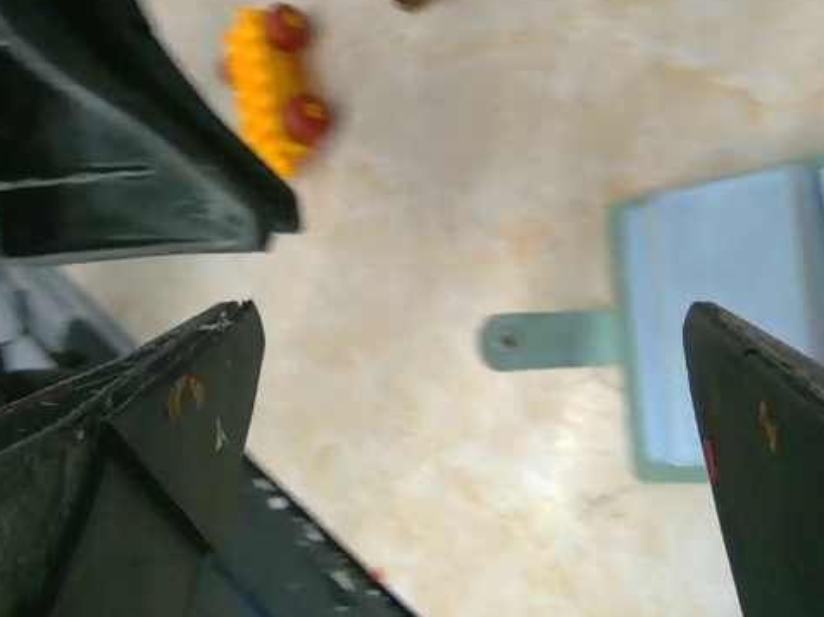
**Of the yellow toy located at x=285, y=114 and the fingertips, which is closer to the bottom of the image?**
The fingertips are nearer the bottom of the image than the yellow toy located at x=285, y=114.

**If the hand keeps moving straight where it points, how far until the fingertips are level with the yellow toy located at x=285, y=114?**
Estimated 22.2 centimeters.

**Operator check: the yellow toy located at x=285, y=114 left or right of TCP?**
Left for the yellow toy located at x=285, y=114.

